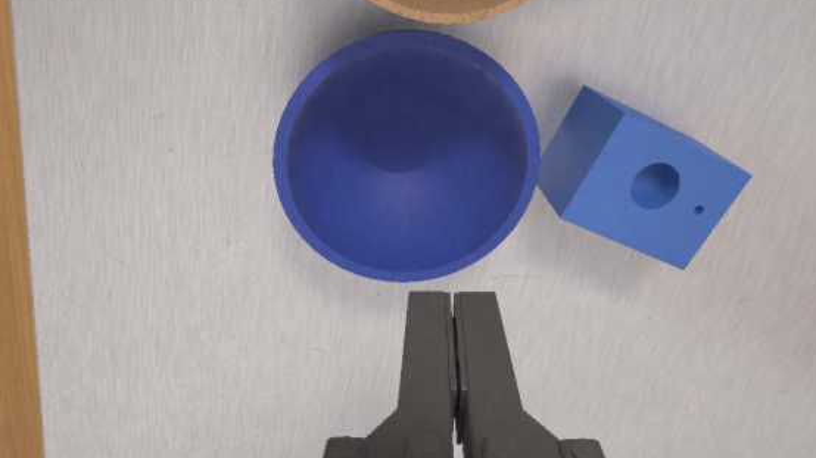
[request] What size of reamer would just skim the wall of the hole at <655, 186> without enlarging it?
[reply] 0.020 metres
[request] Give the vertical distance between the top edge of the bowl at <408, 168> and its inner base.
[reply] 0.046 metres
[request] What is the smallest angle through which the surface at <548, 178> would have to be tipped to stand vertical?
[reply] 0°
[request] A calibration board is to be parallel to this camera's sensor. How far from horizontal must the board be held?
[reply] 28°
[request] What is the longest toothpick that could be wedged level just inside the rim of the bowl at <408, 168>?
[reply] 0.087 metres
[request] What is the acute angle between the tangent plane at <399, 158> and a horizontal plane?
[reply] 0°
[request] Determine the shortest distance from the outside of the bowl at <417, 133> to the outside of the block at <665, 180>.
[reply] 0.017 metres
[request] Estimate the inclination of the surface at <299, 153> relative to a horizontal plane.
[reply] 72°
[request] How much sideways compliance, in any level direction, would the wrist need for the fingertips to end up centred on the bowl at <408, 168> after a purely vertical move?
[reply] 0.013 metres
